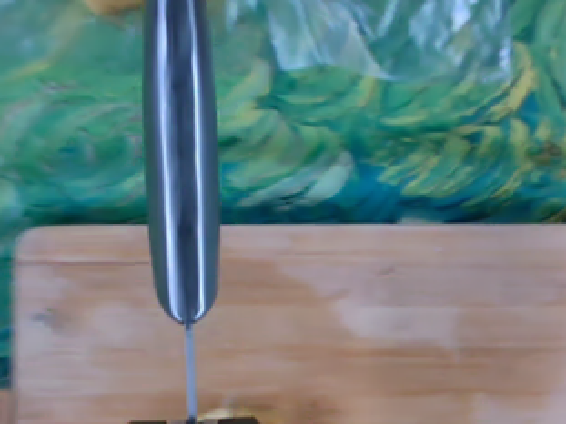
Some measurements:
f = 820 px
Prompt: At what distance from the camera does the surface at (377, 379) appear?
Response: 15.1 in

Prompt: Please estimate how far the surface at (237, 100) lies from the surface at (124, 224).
Response: 3.3 in

Prompt: Estimate the camera's range to the surface at (124, 224).
Response: 15.4 in

Prompt: depth from camera for the surface at (512, 186)
Response: 16.2 in

Prompt: distance camera the surface at (323, 66)
Response: 16.4 in

Prompt: Is the surface at (299, 33) more than 40 in from where the picture was taken? Write 1 for yes and 0 for no.
Response: 0

Prompt: How far is the surface at (237, 100) from me, looking through this camera?
Response: 16.2 in

Prompt: How far back from the lens is the surface at (410, 108)?
Response: 16.5 in

